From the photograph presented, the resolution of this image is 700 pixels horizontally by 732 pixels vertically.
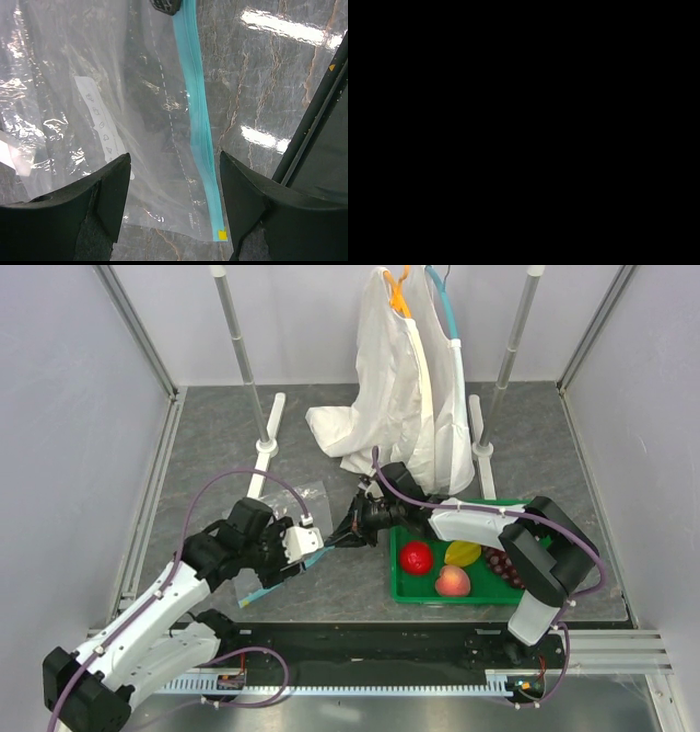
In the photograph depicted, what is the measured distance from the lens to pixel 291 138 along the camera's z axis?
220 millimetres

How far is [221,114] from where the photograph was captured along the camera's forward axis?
22.6 cm

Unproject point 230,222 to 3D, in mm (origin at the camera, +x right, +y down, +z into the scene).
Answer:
(31, 52, 121)

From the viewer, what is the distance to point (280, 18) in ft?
0.637

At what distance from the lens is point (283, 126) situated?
0.218 m

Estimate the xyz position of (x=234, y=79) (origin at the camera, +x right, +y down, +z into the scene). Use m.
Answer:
(0.058, -0.052, 0.215)

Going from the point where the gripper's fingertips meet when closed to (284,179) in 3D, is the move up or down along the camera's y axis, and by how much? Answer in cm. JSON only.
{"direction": "down", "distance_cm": 3.4}

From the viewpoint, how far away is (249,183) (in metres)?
0.094

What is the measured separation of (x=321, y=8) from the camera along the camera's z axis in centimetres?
18.7

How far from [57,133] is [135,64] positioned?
13.8 centimetres

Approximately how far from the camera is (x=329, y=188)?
0.223 meters

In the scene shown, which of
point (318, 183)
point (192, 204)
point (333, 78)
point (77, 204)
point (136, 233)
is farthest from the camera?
point (136, 233)

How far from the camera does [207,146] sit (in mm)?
233

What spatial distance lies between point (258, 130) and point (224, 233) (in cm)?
13.2

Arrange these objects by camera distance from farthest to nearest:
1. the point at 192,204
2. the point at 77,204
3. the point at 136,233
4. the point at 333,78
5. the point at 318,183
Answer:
the point at 136,233 > the point at 192,204 > the point at 318,183 > the point at 333,78 > the point at 77,204

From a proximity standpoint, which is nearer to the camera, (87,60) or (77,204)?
(77,204)

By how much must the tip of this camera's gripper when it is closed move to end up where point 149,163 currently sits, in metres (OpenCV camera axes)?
(-0.031, 0.020, 0.107)

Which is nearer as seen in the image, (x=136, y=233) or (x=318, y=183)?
(x=318, y=183)

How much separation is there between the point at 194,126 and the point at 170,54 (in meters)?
0.080

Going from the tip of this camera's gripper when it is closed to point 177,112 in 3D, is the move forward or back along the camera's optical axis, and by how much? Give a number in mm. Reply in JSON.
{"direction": "forward", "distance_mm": 86}

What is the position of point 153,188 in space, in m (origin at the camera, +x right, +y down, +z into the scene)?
(-0.030, 0.071, 0.265)

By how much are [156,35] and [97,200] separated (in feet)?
0.602

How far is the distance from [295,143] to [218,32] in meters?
0.137

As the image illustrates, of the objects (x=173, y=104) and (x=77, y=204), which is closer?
(x=77, y=204)

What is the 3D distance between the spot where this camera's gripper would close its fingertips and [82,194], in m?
0.079

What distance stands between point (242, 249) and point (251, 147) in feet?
0.472

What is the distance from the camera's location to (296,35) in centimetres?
19.5
